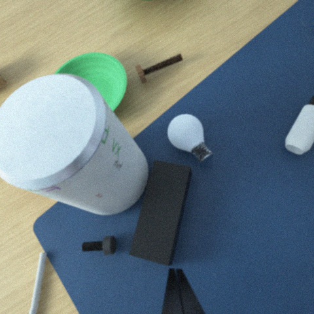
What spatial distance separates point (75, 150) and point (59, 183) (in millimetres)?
19

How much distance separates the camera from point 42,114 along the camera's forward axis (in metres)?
0.152

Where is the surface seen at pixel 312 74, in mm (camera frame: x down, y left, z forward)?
(-78, -147, 245)

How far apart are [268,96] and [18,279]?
0.284m

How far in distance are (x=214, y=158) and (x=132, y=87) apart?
119 mm

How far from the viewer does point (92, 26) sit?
328mm

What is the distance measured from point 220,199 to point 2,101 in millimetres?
275

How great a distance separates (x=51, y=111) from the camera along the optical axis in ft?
0.497

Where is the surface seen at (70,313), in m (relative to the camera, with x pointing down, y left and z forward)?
(0.128, 0.071, 0.217)

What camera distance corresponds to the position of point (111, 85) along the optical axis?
0.284 meters

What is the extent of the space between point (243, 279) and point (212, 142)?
4.54 inches

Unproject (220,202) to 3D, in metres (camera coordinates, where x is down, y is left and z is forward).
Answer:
(0.039, -0.054, 0.222)

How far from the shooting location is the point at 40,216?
252 mm

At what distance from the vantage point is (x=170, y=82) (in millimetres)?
275

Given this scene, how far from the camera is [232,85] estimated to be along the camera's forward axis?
0.258 metres

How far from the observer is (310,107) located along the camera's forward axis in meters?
0.218

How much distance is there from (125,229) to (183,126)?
104 mm

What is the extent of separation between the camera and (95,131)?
0.142m
